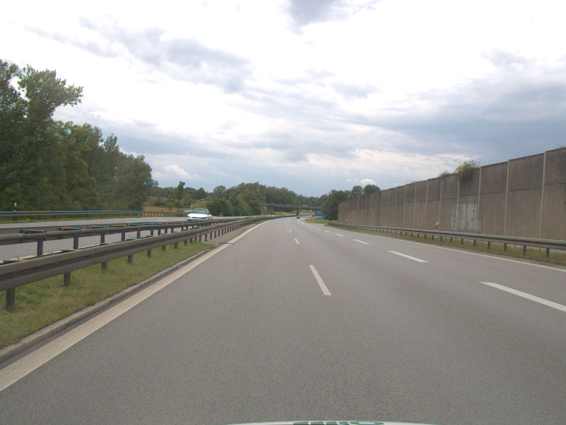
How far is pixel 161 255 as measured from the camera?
1646 centimetres

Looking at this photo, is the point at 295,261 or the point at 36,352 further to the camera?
the point at 295,261

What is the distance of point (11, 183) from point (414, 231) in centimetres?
5725

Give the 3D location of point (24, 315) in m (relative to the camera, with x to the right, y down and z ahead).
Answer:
(-3.37, 1.29, 7.64)

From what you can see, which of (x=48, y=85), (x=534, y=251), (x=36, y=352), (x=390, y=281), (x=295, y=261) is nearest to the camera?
(x=36, y=352)

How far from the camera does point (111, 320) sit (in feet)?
26.9

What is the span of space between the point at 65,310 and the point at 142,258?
6.99 meters

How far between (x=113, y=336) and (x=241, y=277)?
22.0ft

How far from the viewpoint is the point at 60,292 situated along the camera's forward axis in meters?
9.41

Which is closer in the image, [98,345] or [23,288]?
[98,345]

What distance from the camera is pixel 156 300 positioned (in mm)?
10025

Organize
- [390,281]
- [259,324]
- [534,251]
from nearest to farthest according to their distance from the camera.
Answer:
1. [259,324]
2. [390,281]
3. [534,251]

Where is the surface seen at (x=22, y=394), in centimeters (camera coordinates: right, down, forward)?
(-220, 147, 494)

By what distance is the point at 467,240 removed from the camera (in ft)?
112

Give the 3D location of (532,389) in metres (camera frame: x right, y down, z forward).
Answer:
(2.26, 1.52, 5.09)

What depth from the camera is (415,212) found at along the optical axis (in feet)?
158

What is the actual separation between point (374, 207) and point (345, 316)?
61330mm

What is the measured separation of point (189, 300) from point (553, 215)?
18.5 meters

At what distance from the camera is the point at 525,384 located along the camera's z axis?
5.19 metres

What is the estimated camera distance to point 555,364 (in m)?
5.93

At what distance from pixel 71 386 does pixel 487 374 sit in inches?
155

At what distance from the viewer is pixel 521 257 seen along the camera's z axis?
22.1 m

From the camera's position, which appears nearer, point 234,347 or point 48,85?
point 234,347
